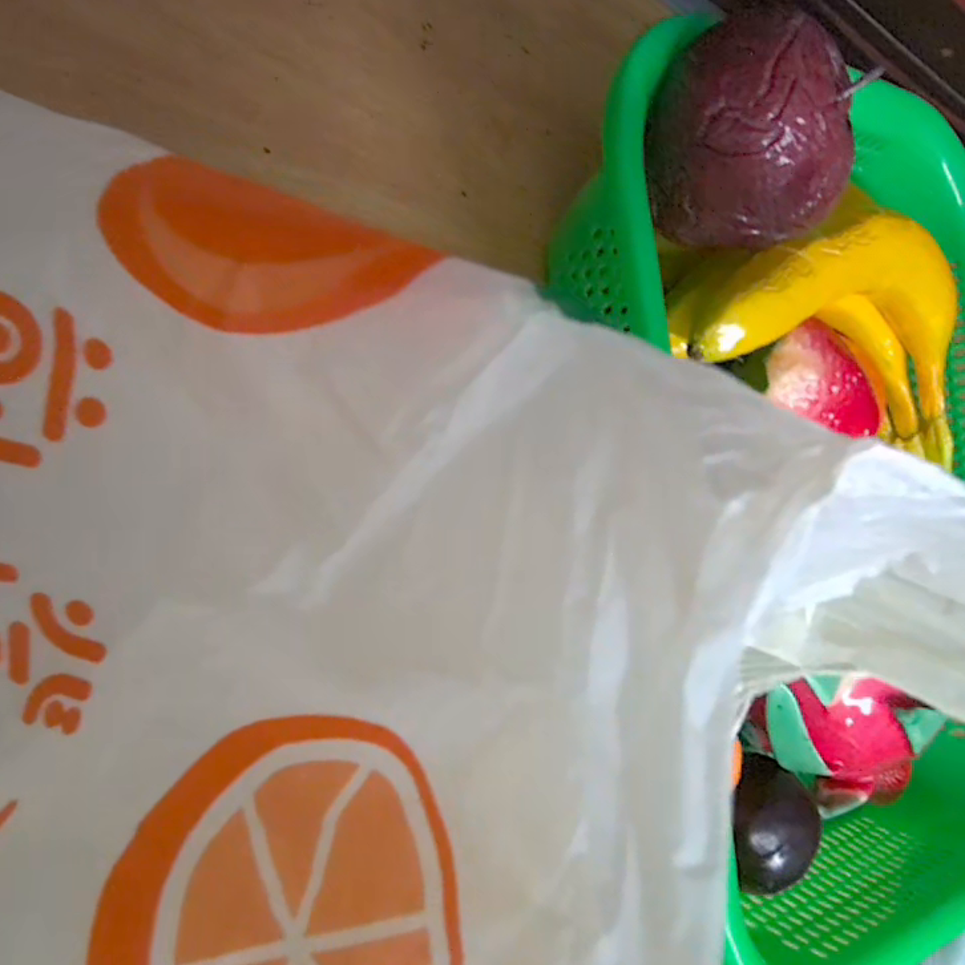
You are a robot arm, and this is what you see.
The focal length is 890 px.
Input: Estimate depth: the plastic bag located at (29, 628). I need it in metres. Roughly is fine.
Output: About 0.14 metres
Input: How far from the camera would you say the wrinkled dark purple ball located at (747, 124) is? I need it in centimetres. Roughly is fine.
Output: About 30 centimetres
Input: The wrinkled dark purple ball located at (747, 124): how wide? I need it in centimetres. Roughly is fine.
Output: About 7 centimetres
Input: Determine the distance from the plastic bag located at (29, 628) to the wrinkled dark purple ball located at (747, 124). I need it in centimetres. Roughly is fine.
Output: About 27 centimetres
